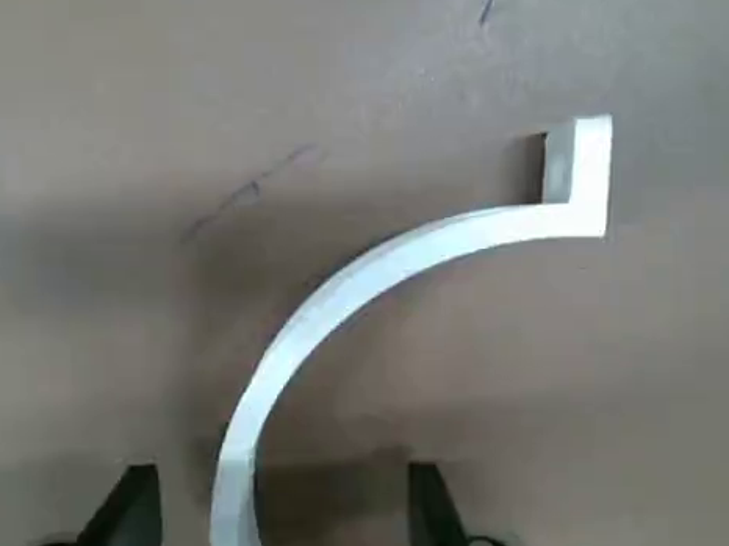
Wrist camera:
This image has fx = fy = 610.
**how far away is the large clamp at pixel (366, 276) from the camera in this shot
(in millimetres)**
I'd estimate 123 mm.

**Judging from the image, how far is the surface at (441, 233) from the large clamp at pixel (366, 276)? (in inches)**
roughly 0.7 in

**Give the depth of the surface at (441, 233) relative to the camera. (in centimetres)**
12.3 cm.

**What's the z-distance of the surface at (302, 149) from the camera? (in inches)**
5.7 in or so.

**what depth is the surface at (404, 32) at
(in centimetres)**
14.0 cm.

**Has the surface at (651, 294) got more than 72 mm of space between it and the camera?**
Yes

